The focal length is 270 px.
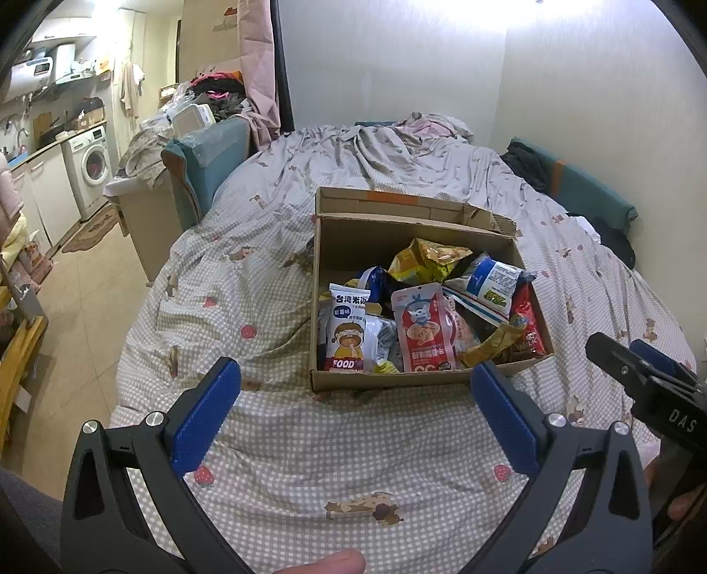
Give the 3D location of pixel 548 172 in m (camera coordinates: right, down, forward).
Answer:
(0.986, -0.564, 1.046)

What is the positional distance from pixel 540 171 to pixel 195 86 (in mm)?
1600

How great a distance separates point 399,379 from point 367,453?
85 millimetres

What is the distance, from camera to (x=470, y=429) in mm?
254

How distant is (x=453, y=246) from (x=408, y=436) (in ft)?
0.78

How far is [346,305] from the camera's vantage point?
0.28 m

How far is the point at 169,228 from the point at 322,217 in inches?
26.16

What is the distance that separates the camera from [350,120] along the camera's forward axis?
1.44 m

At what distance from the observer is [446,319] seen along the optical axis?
292mm

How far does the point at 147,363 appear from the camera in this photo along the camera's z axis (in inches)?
11.33

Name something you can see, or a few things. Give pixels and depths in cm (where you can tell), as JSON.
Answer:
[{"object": "open cardboard box", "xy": [424, 382]}, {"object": "bed", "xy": [274, 442], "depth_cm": 22.3}, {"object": "yellow bag", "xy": [427, 261], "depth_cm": 31.4}, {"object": "white rice-cracker pack", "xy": [349, 327], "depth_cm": 26.9}, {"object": "red pouch", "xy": [427, 329], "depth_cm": 29.0}]

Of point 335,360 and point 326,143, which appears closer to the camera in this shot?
point 335,360

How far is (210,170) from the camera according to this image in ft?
1.58

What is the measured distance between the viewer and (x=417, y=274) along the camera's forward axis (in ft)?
1.05

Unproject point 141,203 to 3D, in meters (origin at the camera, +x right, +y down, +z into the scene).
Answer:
(-0.661, -0.248, 0.624)

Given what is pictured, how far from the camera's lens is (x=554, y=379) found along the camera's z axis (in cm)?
29.8

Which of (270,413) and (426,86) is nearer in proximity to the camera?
(270,413)

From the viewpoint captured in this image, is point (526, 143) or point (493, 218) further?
point (526, 143)
